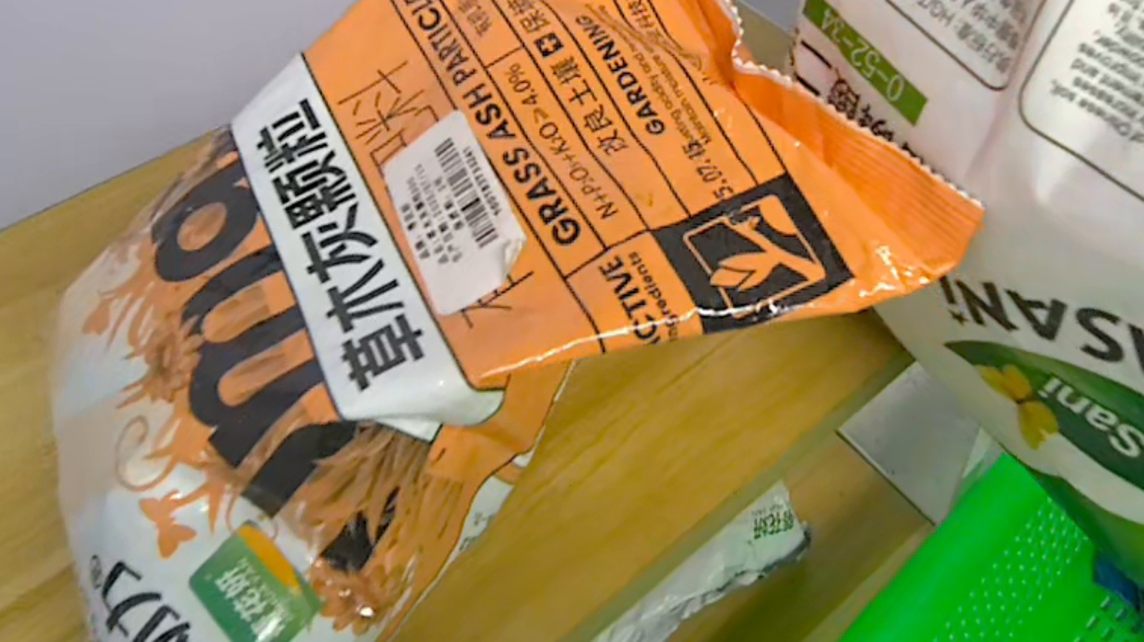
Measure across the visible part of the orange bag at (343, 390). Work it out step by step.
True size ≈ 15.6 cm
Edges: (88, 604), (745, 56)
Size in the image = √((745 - 88)² + (604 - 56)²) = 856 px
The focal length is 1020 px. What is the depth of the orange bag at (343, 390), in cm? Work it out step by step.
Distance from the camera = focal length · true size / size in the image = 1020 · 15.6 / 856 = 18.6 cm
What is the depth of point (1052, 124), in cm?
19.2
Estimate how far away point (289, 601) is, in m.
0.178
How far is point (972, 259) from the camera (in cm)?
21.7
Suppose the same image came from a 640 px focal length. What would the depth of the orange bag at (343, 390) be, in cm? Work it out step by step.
Distance from the camera = focal length · true size / size in the image = 640 · 15.6 / 856 = 11.7 cm
